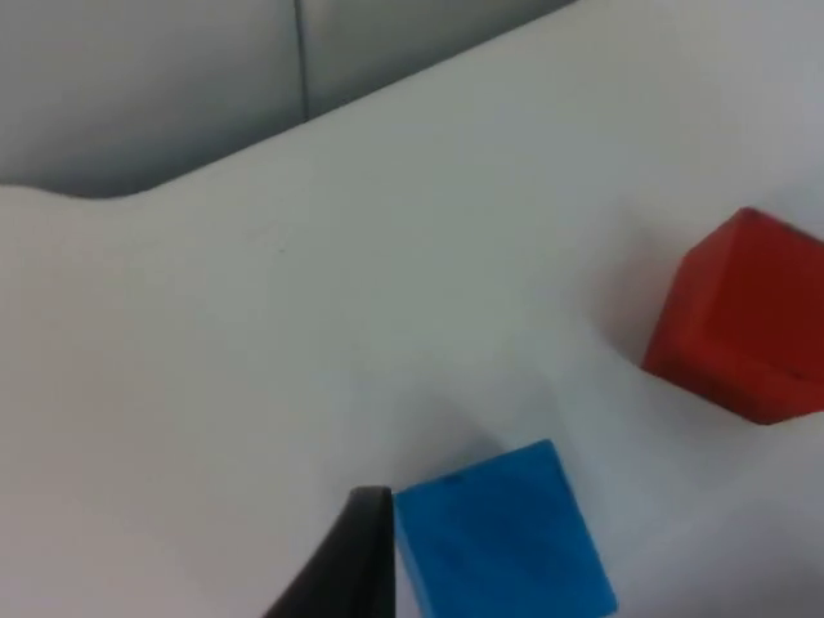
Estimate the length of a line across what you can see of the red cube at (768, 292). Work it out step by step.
Physical size ≈ 6.6 cm
Opposite edges: (724, 407), (794, 228)
Size in the image = √((794 − 724)² + (407 − 228)²) = 192 px
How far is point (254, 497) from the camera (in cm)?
25.9
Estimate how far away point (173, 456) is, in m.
0.260
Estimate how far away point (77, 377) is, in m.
0.265
